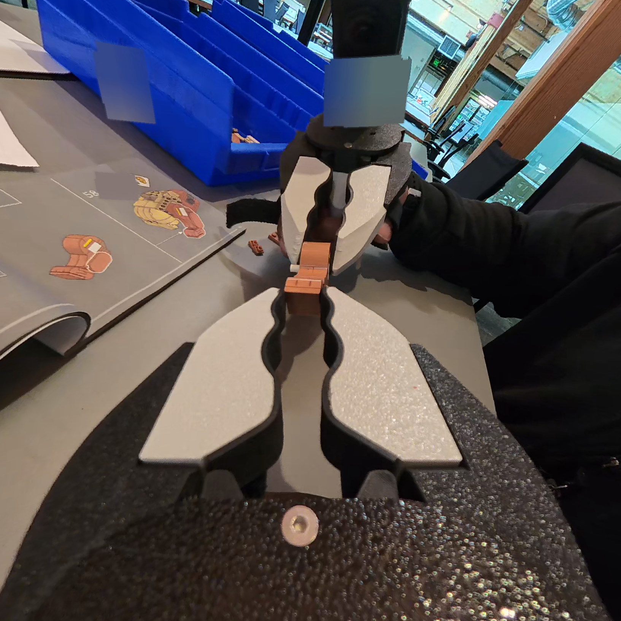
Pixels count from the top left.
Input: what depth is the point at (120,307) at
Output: The depth is 180 mm.
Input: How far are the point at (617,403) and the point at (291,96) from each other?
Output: Just about 499 mm.
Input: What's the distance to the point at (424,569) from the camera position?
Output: The depth is 44 mm.
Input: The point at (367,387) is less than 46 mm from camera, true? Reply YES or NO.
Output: NO
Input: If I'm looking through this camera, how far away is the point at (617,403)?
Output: 241 mm from the camera.
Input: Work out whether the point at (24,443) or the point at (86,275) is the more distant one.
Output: I'd go with the point at (86,275).
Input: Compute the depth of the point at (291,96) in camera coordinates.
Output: It's 439 mm away.
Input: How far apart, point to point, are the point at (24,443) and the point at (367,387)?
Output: Close to 144 mm.
